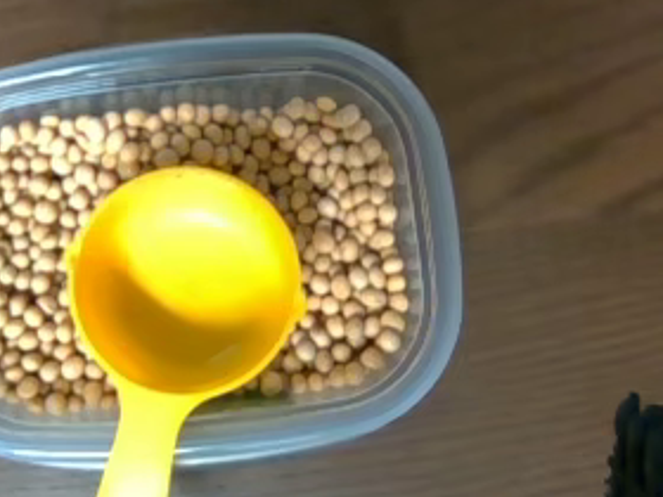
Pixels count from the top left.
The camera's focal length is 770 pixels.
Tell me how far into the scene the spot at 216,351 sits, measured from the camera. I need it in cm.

21.8cm

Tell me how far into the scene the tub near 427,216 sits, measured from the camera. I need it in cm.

22.4cm

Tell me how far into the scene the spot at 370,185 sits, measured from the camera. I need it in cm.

24.3cm

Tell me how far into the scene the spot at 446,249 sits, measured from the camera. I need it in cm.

22.3cm

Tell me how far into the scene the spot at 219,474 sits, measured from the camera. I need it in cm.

28.3cm

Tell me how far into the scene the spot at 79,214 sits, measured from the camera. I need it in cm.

23.8cm

